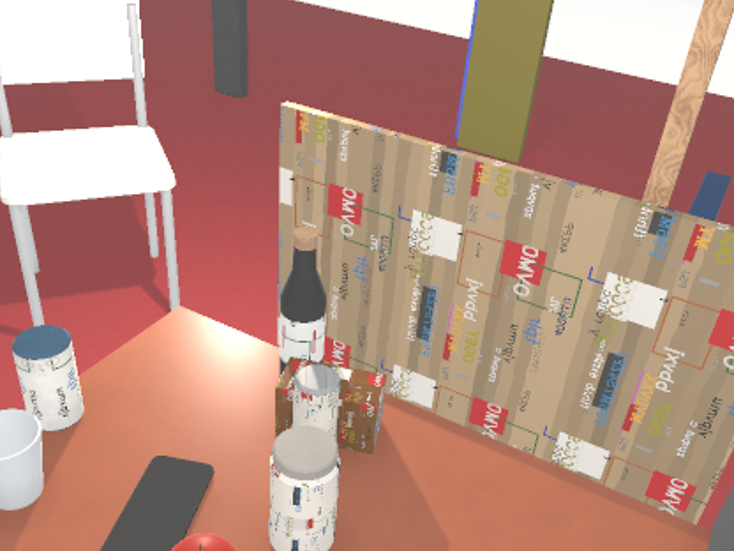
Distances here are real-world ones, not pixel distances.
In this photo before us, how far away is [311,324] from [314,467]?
0.28 meters

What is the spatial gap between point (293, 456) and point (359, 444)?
209mm

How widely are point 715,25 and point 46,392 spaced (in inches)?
67.75

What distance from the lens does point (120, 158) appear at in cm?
216.2

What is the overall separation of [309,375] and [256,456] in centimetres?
14.7

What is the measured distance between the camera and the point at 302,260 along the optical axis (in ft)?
3.12

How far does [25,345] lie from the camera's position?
89.2cm

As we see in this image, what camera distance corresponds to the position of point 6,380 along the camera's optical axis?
2020 mm

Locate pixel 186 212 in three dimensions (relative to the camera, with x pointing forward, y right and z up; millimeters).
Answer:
(2880, -685, 232)

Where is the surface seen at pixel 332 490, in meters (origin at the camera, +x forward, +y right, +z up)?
(0.767, -0.036, -0.219)

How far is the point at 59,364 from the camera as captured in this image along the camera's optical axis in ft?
2.94

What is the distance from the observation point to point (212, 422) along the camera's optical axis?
0.98m

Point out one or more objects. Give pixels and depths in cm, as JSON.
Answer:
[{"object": "cup", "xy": [11, 474], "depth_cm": 80.1}, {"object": "can", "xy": [48, 377], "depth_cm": 89.6}, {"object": "phone", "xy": [156, 516], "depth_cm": 83.6}, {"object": "bottle", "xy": [302, 302], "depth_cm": 97.0}]

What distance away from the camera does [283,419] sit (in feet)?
3.12

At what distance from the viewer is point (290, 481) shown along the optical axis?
745 millimetres
